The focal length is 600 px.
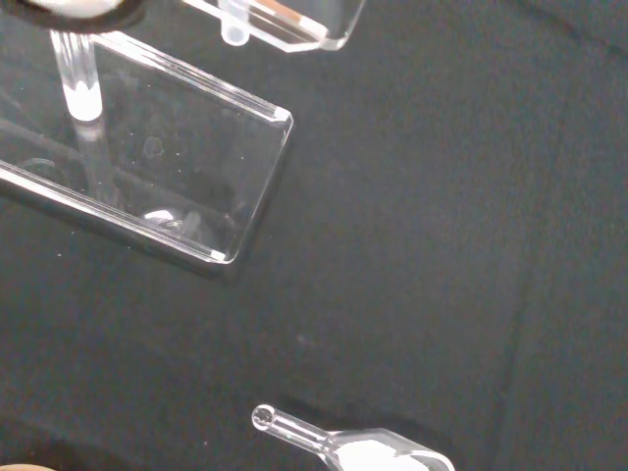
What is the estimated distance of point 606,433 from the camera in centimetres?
34.1

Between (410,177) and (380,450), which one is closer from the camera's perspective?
(380,450)

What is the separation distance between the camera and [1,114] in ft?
0.984

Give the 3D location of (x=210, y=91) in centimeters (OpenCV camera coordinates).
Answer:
(-5.9, -8.1, 33.3)

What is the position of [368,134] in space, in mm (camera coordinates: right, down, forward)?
(30, -60, 354)

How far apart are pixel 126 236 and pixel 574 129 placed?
11.41 inches

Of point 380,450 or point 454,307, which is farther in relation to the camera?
point 454,307

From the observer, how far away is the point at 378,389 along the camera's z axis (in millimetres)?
312

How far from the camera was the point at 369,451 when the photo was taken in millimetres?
293

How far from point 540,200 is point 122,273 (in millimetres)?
249

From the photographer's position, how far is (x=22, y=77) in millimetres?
308

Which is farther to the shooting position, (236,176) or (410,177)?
(410,177)

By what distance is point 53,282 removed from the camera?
0.285m

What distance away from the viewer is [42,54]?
314 mm

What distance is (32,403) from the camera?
0.269m

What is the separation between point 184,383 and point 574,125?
0.294m

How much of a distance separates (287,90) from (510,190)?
0.489 ft

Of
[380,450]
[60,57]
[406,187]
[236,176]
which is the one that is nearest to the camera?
[60,57]

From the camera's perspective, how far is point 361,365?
0.313 metres

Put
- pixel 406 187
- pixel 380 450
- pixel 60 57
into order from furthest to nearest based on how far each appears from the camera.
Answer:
pixel 406 187 → pixel 380 450 → pixel 60 57

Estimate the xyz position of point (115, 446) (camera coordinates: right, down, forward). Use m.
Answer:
(-0.091, 0.095, 0.273)

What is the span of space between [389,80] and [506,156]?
0.287 feet

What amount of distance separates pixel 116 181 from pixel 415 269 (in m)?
0.167
